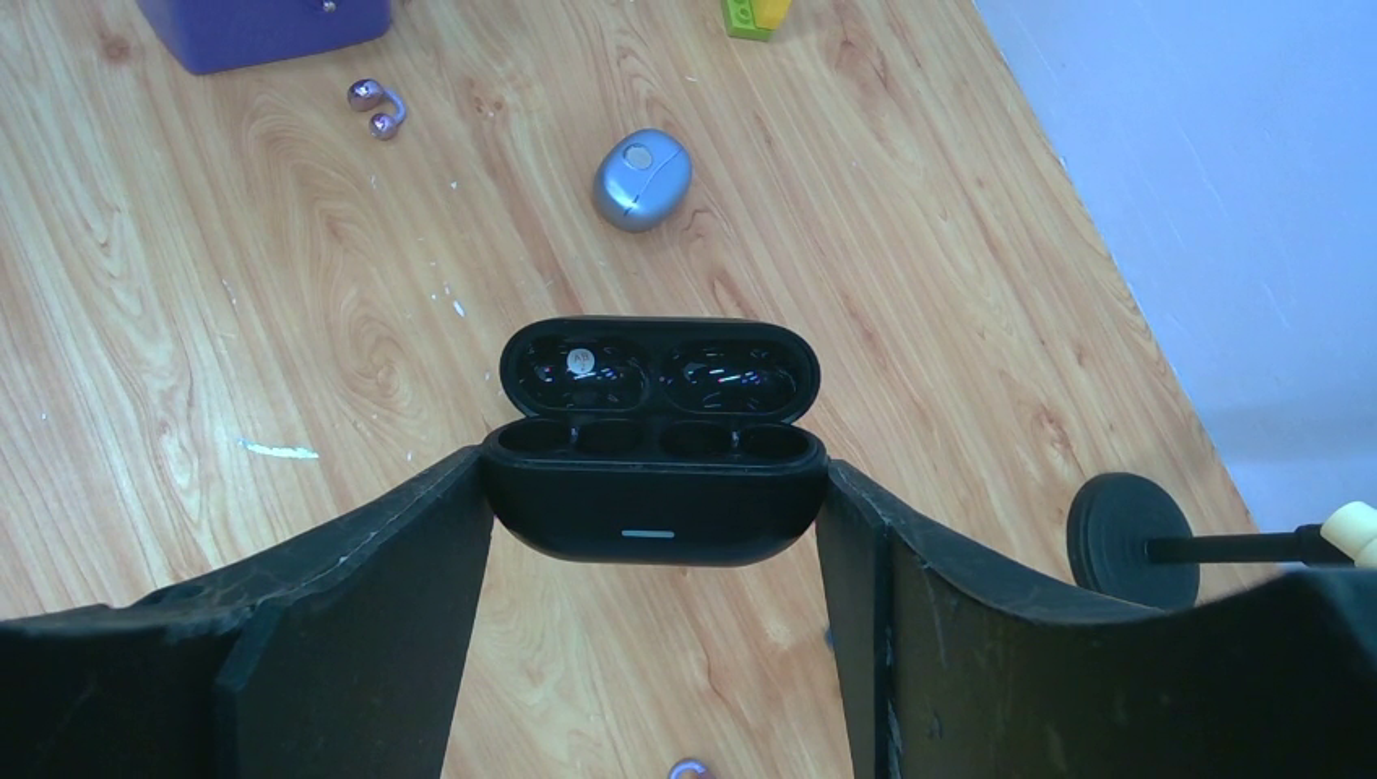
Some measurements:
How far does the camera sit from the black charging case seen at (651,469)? 12.3cm.
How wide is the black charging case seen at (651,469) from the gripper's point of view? 6.3cm.
